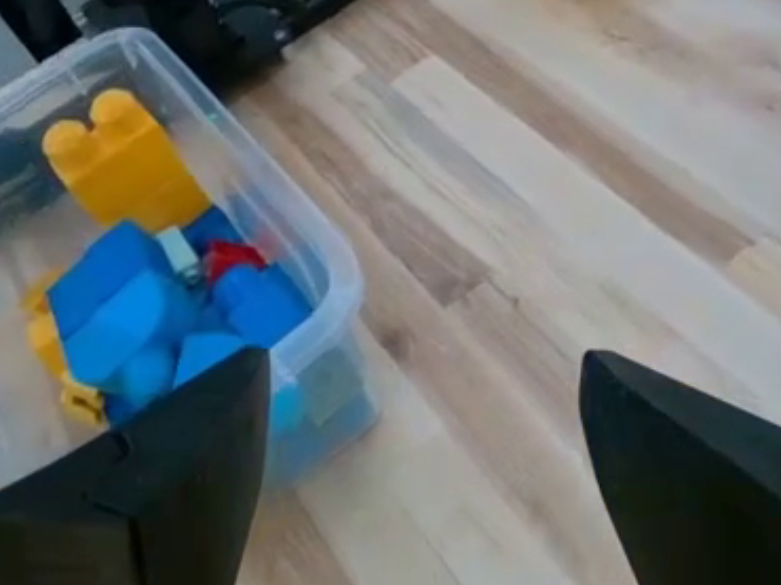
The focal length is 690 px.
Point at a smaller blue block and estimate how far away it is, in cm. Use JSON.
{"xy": [205, 347], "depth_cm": 33.2}
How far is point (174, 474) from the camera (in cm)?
6.7
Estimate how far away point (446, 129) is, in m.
0.496
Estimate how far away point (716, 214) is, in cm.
40.9
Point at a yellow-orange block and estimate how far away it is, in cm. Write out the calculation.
Pixel: (117, 161)
Endpoints: (78, 201), (172, 140)
Size in pixels = √((172 − 78)² + (201 − 140)²) = 112 px
True size ≈ 6.5 cm
Distance from the camera = focal length × true size / size in pixels = 690 × 6.5 / 112 = 40.0 cm
